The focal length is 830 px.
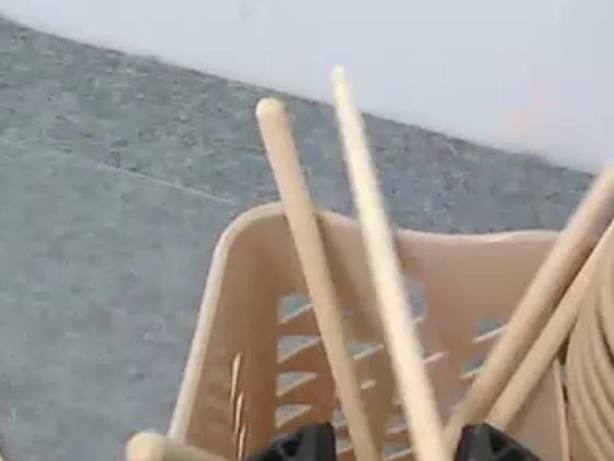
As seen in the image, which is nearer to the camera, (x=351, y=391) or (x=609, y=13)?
(x=351, y=391)

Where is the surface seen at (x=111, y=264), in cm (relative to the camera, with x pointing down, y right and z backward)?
(1.5, -8.4, -37.2)

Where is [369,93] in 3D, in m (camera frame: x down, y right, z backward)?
(-0.074, 0.034, -0.454)

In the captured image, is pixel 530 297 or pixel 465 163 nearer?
pixel 530 297

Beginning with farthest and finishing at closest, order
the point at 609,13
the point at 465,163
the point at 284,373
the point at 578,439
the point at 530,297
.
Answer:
the point at 465,163, the point at 609,13, the point at 284,373, the point at 530,297, the point at 578,439

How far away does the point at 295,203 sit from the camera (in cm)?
17.4

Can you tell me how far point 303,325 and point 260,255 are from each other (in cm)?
2.9

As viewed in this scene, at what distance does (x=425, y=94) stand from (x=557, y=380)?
288 mm

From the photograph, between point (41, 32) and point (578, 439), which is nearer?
point (578, 439)

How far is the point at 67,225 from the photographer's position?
1.264 ft

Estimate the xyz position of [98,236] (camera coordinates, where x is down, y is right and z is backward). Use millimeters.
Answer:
(3, -91, -382)

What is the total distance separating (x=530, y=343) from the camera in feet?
0.612

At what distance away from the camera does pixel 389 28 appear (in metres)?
0.426

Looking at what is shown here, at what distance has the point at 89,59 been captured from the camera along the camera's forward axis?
0.471 meters

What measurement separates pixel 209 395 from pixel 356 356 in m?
0.057

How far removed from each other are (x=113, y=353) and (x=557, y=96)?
249 millimetres

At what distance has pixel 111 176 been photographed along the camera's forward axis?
409 mm

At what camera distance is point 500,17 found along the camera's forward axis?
0.403m

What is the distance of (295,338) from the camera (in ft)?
0.674

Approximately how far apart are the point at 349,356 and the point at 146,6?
0.318 meters

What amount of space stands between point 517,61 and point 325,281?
0.885 ft

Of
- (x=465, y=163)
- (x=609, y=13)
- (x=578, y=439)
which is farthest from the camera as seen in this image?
(x=465, y=163)

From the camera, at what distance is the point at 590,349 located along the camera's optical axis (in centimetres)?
13.7
